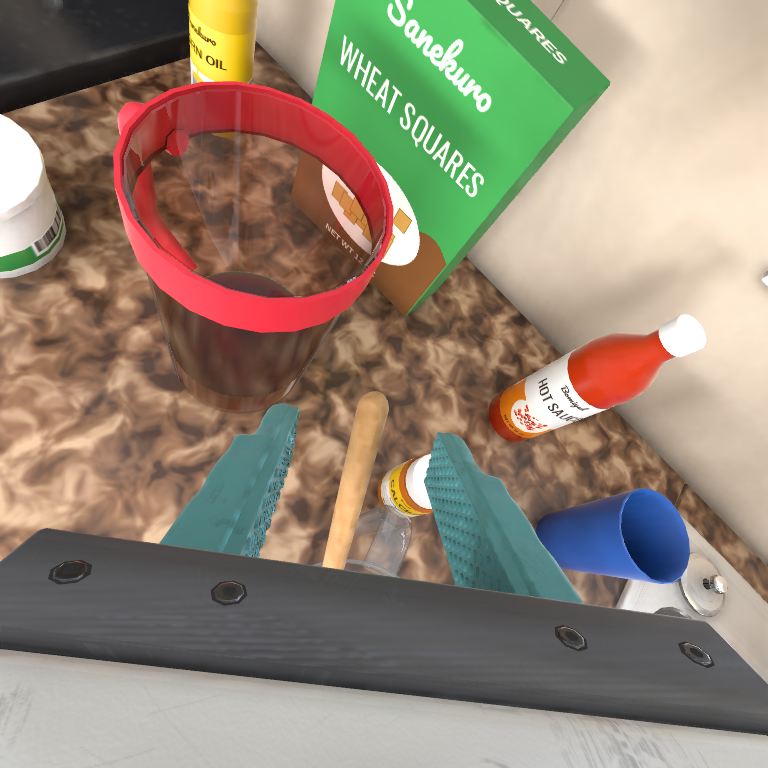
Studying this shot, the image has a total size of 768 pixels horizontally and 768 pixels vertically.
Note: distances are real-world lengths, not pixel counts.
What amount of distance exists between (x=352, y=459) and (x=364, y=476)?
10 mm

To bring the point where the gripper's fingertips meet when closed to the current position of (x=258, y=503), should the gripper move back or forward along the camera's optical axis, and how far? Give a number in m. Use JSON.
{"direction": "back", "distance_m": 0.078}

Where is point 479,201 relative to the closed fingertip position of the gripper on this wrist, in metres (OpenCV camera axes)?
(0.084, -0.170, 0.174)

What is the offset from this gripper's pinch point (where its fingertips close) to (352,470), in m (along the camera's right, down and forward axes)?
(-0.005, 0.012, 0.010)

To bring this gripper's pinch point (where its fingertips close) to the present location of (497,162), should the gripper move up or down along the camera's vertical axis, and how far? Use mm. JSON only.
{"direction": "up", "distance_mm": 186}

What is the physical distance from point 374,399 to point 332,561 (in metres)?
0.106

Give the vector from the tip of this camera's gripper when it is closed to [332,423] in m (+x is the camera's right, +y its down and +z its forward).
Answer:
(-0.042, 0.013, 0.255)

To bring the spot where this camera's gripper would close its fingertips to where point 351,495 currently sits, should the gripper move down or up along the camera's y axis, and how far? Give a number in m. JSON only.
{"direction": "down", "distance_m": 0.024}

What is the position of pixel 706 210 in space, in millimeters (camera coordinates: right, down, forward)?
(274, -148, 384)

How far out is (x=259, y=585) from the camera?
0.065 meters

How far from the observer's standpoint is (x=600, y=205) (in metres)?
0.437

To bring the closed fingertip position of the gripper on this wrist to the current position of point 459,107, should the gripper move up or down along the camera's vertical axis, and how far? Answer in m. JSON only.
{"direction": "up", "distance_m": 0.222}

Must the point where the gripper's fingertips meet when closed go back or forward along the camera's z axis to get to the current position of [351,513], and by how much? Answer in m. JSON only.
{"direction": "forward", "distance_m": 0.025}

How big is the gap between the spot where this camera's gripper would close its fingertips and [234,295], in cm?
9.4

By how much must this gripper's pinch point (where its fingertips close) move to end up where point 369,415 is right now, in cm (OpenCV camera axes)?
(0.3, -1.3, -0.9)

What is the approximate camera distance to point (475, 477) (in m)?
0.144

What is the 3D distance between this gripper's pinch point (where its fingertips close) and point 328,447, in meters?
0.252

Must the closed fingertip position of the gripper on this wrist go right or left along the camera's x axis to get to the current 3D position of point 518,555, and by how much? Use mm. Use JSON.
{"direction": "right", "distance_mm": 40}

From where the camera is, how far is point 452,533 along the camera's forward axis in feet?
0.456
